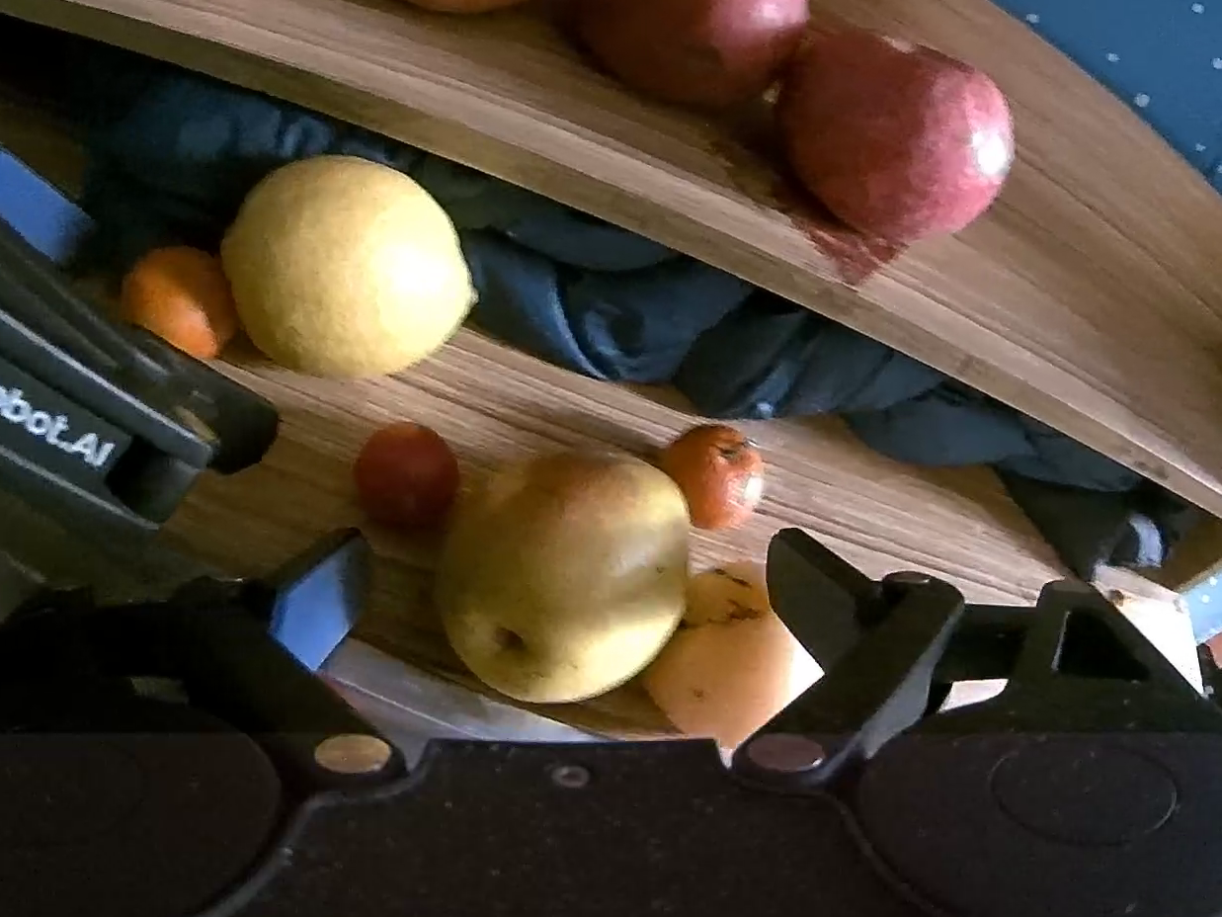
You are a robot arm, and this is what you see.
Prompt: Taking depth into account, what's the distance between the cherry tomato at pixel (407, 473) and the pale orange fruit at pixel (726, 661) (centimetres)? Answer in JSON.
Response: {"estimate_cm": 8.4}

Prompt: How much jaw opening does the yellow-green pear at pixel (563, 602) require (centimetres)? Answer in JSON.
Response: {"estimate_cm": 5.2}

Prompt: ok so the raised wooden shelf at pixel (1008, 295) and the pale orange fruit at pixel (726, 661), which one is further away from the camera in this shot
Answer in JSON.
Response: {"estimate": "raised wooden shelf"}

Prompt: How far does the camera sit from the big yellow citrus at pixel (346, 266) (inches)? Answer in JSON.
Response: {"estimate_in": 6.4}

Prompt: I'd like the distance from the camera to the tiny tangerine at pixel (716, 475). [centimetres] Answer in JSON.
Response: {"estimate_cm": 19.4}

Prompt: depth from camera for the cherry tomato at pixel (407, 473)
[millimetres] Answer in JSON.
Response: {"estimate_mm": 168}

